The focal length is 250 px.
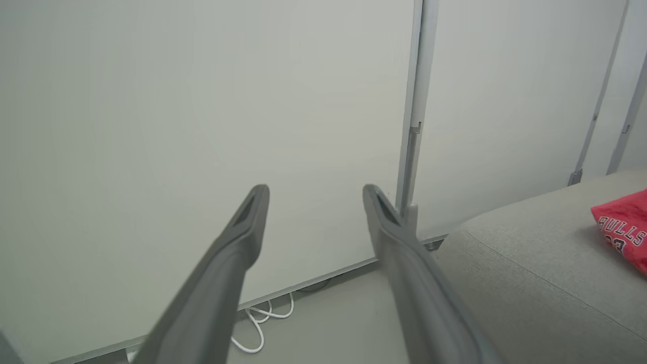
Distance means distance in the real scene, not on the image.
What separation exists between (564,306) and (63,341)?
922 millimetres

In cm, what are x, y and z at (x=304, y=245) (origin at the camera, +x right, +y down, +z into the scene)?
(-5.1, 19.6, 66.3)

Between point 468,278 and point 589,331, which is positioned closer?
point 589,331

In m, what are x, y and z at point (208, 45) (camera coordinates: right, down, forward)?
(-0.211, -0.232, 0.443)

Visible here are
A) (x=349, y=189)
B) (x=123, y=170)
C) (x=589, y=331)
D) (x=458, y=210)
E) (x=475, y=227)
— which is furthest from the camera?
(x=458, y=210)

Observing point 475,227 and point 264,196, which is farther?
point 475,227

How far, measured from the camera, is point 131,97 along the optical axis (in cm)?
41.8

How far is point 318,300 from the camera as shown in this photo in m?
0.739

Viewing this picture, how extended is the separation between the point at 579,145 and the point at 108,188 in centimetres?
178.5

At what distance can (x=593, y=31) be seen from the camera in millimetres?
910

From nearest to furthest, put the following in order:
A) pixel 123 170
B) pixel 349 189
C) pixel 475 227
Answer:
1. pixel 123 170
2. pixel 475 227
3. pixel 349 189

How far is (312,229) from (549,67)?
102.3 centimetres

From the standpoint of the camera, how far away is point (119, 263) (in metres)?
0.487

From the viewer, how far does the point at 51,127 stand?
384 mm

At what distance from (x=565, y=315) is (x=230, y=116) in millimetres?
626

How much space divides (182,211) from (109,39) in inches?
12.88

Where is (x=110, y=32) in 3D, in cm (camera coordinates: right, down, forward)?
(-34.6, -22.7, 38.1)

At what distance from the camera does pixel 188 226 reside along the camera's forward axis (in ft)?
1.717

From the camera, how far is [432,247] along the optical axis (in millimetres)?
909

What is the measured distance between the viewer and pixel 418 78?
65.7 cm

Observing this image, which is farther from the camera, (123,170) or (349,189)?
(349,189)

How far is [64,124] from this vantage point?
390 millimetres

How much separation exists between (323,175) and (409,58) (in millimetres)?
370
